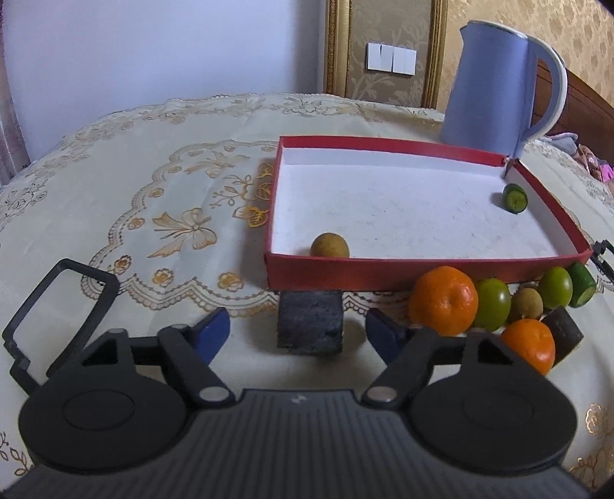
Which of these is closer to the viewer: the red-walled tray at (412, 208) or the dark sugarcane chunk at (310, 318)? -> The dark sugarcane chunk is the nearer one.
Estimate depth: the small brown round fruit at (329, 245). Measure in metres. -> 0.184 metres.
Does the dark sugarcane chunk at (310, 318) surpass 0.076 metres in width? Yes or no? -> No
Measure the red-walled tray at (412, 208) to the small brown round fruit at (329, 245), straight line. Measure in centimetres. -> Around 12.0 centimetres, point to point.
